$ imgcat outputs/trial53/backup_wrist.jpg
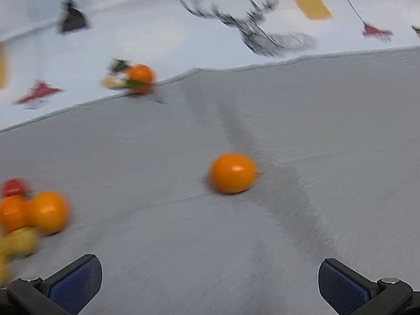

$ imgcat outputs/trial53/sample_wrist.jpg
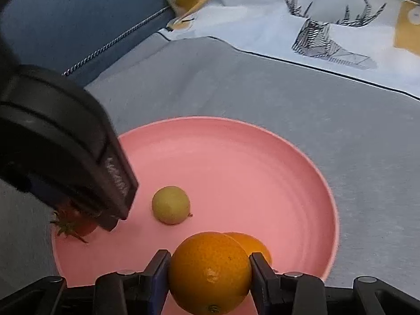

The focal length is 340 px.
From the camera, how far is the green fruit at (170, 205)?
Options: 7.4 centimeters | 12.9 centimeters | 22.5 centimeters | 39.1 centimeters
22.5 centimeters
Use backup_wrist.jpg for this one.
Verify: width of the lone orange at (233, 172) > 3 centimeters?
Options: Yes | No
Yes
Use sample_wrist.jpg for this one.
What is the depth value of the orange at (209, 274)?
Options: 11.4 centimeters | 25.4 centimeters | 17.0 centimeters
11.4 centimeters
